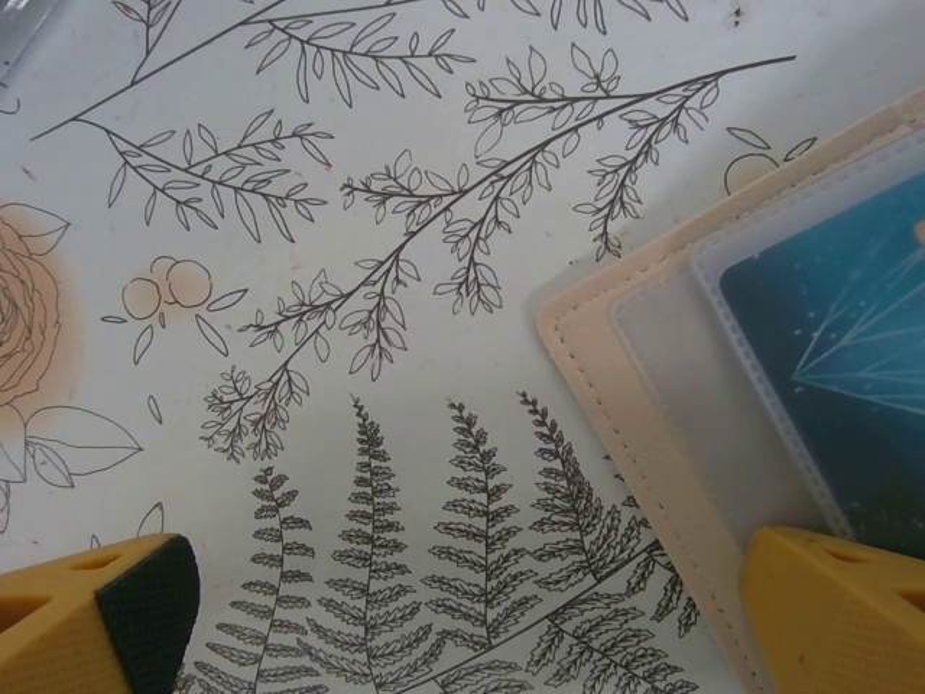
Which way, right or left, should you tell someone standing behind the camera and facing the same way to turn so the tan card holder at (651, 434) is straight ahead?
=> right
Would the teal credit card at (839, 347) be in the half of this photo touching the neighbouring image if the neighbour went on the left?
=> no
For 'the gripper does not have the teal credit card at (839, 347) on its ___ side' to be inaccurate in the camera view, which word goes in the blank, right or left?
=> right
